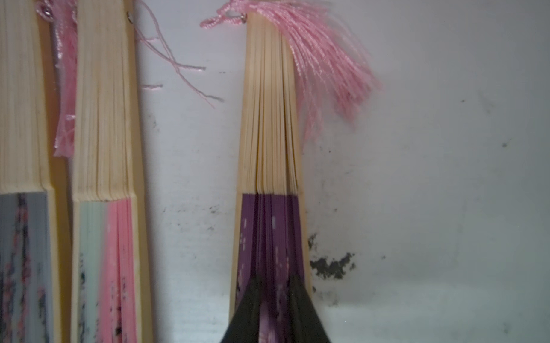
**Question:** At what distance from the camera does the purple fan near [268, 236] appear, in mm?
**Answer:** About 90 mm.

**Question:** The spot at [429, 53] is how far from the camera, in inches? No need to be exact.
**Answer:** 4 in, roughly.

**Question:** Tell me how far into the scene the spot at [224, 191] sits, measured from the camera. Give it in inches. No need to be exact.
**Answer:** 4 in from the camera.

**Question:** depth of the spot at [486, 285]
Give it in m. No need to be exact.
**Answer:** Its depth is about 0.10 m.

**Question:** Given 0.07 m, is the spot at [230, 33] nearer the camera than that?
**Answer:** no

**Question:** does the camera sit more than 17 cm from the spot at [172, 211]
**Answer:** no

